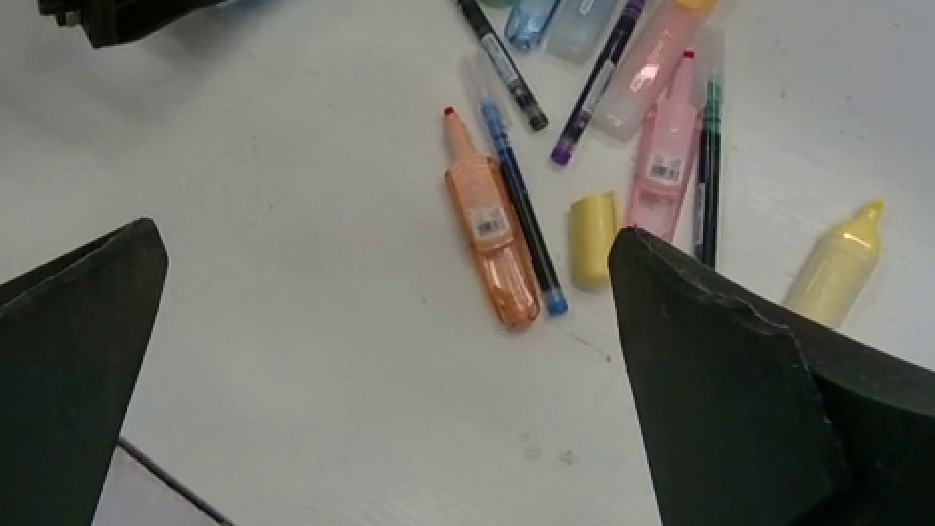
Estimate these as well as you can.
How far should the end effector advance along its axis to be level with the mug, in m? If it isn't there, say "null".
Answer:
null
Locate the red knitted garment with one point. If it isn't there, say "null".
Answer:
null
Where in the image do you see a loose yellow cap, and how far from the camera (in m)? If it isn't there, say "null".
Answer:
(593, 238), 0.363 m
